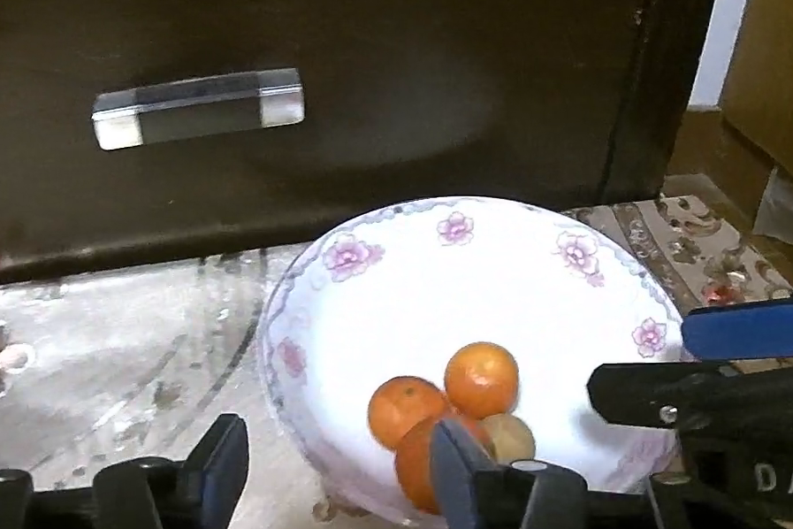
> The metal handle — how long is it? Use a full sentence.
Based on the photo, the length of the metal handle is estimated at 89 mm.
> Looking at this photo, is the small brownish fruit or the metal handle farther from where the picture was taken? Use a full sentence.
Of the small brownish fruit and the metal handle, the one sitting further away is the metal handle.
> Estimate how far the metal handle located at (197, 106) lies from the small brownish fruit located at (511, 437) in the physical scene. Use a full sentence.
Measured in 3D, the distance from the small brownish fruit to the metal handle is 180 mm.
